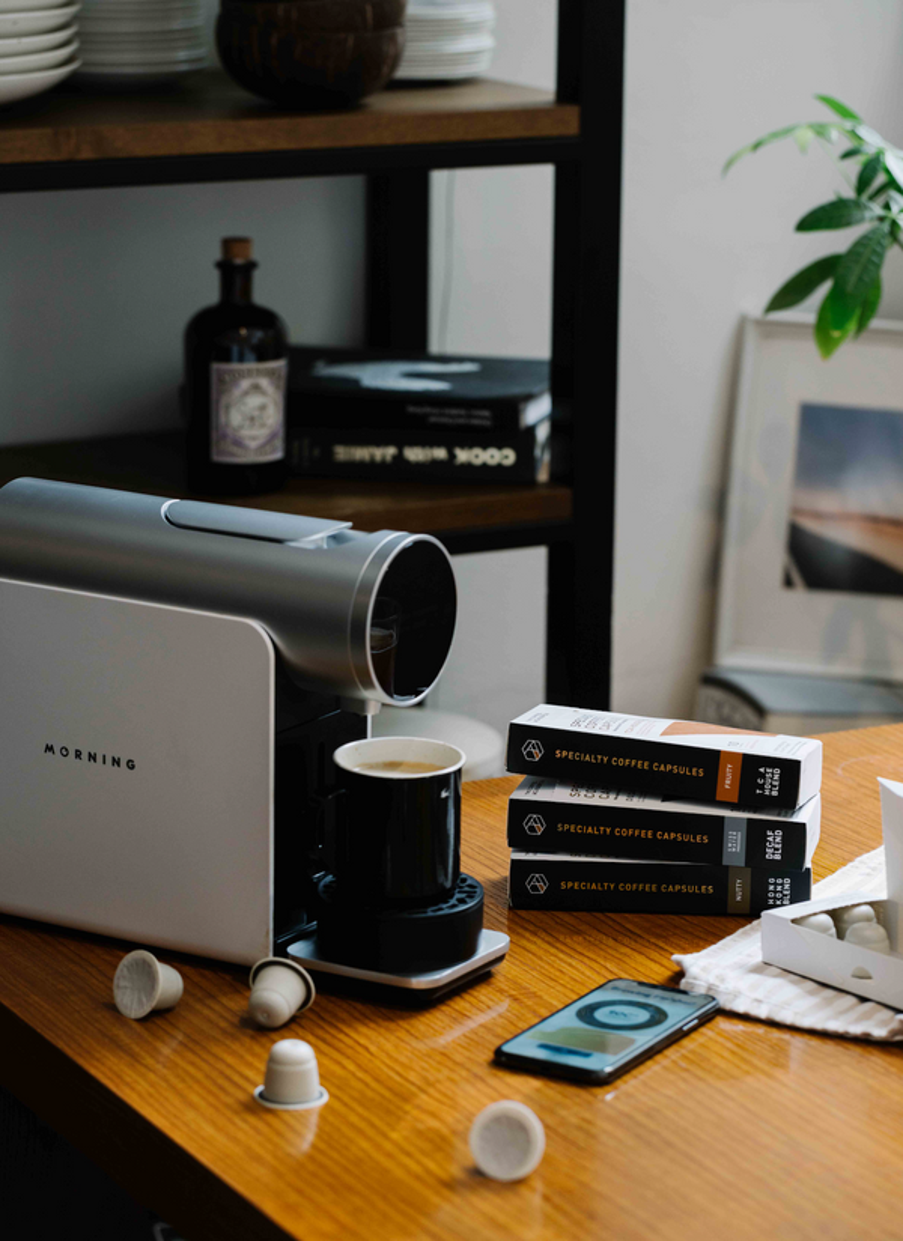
When you look at this picture and think about how far things are from the camera, which would you say is nearer, the stacked capsule box at pixel (658, 816) or the dark glass bottle? Format: JSON

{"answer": "stacked capsule box"}

Estimate the actual length of the dark glass bottle. I need it in centimeters. Format: JSON

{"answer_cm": 21}

depth from camera for the machine drip tray
I need it in centimeters. Format: JSON

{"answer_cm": 131}

What distance separates the smartphone at pixel (607, 1031) from the dark glass bottle at pixel (237, 388) in centimeters? Format: JSON

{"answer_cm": 92}

What is the depth value of the smartphone in centimeters? Format: JSON

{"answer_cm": 128}

